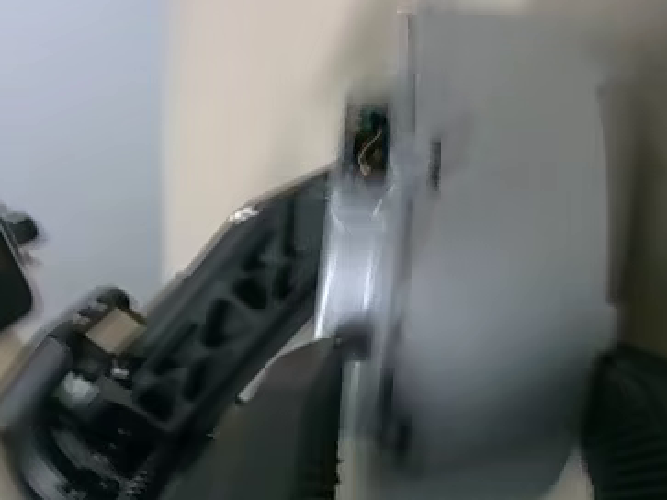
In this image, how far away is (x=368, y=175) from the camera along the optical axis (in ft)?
0.312

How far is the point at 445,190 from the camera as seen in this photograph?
3.25 inches

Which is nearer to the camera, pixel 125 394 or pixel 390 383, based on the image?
pixel 390 383

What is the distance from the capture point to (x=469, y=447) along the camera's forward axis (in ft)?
0.284

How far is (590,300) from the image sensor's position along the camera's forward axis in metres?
0.082

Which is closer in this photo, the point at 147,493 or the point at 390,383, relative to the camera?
the point at 390,383

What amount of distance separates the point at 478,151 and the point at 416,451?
0.036 m

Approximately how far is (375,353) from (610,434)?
0.028 m

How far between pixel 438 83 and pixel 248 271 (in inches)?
3.26

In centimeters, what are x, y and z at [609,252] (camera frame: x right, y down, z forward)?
(3.2, 0.0, 8.2)

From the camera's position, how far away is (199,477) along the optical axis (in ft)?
0.222

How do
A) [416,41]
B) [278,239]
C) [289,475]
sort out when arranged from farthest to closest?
1. [278,239]
2. [416,41]
3. [289,475]

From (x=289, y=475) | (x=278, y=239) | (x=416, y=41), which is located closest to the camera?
(x=289, y=475)

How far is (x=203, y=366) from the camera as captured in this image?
16.3cm

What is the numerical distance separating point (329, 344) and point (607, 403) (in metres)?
0.033

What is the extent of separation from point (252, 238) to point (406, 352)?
0.082 meters

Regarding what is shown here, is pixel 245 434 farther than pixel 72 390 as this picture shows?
No

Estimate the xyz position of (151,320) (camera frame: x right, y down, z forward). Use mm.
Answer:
(-41, 16, 168)

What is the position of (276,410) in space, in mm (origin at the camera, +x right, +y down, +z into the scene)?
(-6, 16, 73)

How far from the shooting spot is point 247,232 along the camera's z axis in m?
0.159

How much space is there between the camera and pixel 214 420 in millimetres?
166

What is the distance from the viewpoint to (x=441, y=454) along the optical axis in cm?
8.7
